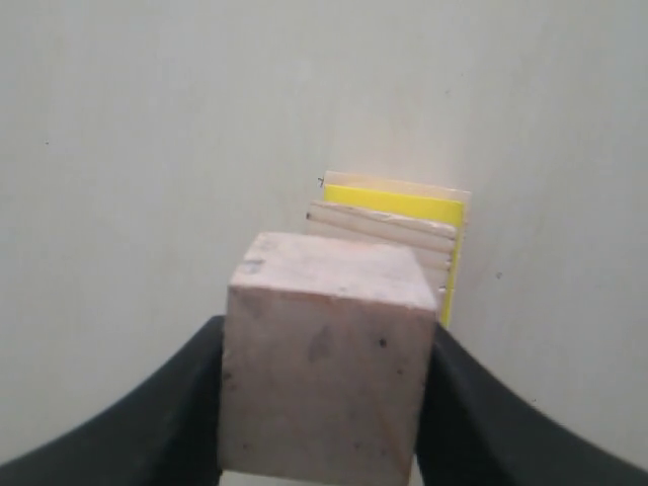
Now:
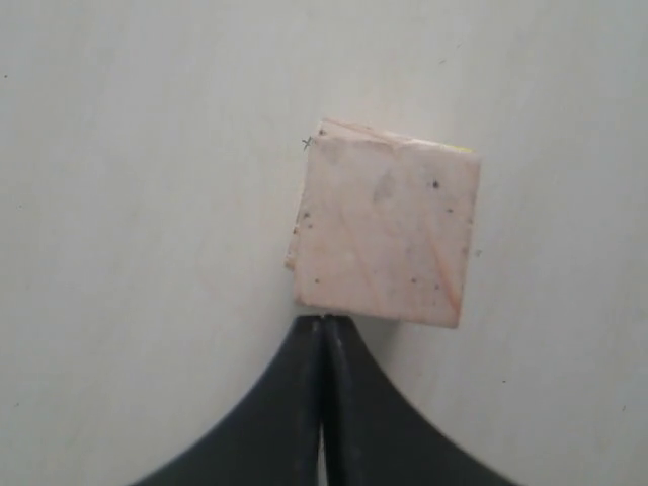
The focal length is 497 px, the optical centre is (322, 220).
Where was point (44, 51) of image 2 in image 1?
[75, 114]
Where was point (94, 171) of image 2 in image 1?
[129, 221]
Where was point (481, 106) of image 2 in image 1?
[490, 130]
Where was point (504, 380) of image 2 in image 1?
[535, 399]
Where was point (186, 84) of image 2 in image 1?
[205, 133]
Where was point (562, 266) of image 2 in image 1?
[585, 283]
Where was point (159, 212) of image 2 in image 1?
[190, 255]
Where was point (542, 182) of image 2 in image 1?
[558, 201]
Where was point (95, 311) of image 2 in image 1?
[140, 351]
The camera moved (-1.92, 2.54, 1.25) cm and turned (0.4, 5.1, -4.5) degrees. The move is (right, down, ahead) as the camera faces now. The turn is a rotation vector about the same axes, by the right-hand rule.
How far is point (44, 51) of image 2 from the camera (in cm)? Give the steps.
Same point in image 1: (75, 114)
Lens distortion: small
With the camera's turn undone = (75, 114) rotated by (-0.4, -5.1, 4.5) degrees = (27, 91)
Parallax in y = 91 - 51 = 40 px
Pixels from centre = 91 - 220 = -129 px
Depth = (focal length * move down - pixels from centre * move ahead) / parallax = (497 * 2.54 - (-129) * 1.25) / 40 = (1262.38 - (-161.25)) / 40 = 1423.63 / 40 = 35.6 cm
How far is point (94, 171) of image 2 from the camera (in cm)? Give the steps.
Same point in image 1: (129, 221)
Lens distortion: small
With the camera's turn undone = (129, 221) rotated by (-0.4, -5.1, 4.5) degrees = (77, 207)
Parallax in y = 207 - 171 = 36 px
Pixels from centre = 207 - 220 = -13 px
Depth = (focal length * move down - pixels from centre * move ahead) / parallax = (497 * 2.54 - (-13) * 1.25) / 36 = (1262.38 - (-16.25)) / 36 = 1278.63 / 36 = 35.5 cm
